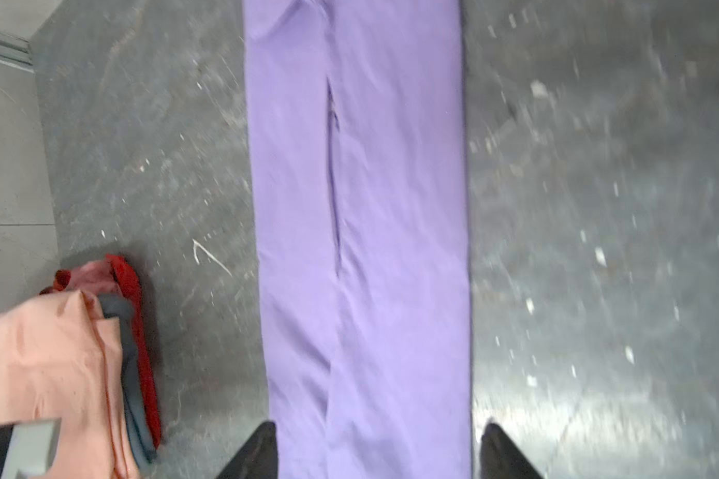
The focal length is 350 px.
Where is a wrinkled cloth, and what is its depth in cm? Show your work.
Location: (116, 307)
Opposite edges: (113, 293), (150, 462)
Apparent span = sqrt((150 - 113)^2 + (462 - 293)^2) = 173 px
True span ≈ 19.3 cm
Depth = focal length * true span / apparent span = 350 * 19.3 / 173 = 39.0 cm
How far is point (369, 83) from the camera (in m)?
0.28
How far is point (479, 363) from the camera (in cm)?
24.9
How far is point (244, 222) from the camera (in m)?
0.35
